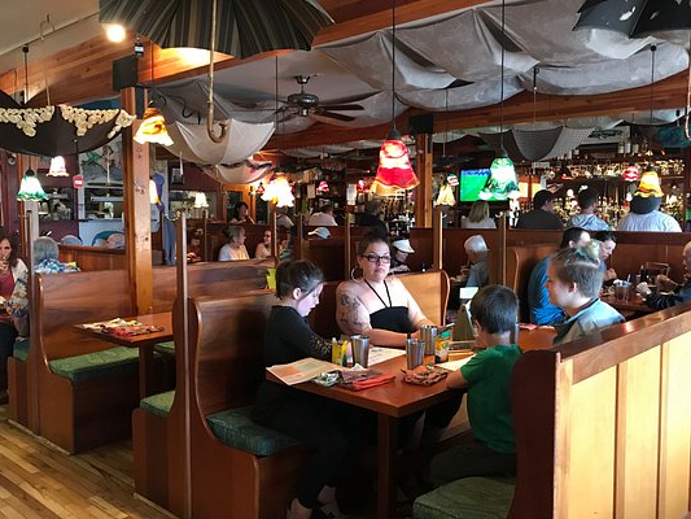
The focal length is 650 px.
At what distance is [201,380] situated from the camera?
10.1 feet

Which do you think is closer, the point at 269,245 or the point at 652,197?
the point at 652,197

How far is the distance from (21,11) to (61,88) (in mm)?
1554

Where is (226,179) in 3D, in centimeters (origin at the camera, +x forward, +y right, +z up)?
(941, -172, 115)

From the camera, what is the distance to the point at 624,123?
1000cm

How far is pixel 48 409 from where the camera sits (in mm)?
4378

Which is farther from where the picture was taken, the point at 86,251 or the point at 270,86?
the point at 270,86

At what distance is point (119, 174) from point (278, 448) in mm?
11100

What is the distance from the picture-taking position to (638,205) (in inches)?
263

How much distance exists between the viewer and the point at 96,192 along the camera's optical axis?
12.6 meters

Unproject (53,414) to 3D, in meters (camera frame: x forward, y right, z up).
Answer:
(4.33, -1.93, -1.03)

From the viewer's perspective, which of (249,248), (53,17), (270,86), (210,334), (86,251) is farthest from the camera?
(249,248)

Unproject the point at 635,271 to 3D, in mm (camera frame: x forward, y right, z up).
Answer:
(6272, 2821, -120)

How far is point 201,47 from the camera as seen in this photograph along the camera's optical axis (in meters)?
2.49

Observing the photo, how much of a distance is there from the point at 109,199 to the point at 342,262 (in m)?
7.32

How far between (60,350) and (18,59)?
3.87 m

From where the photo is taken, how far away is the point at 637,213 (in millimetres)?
6707

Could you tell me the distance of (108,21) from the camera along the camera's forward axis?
8.04ft

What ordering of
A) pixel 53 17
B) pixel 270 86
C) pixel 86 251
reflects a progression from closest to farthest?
1. pixel 53 17
2. pixel 86 251
3. pixel 270 86

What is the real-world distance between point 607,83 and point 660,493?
14.8 ft

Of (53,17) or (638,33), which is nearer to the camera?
(638,33)

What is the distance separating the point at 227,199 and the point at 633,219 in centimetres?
1038

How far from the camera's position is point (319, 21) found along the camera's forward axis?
2525mm
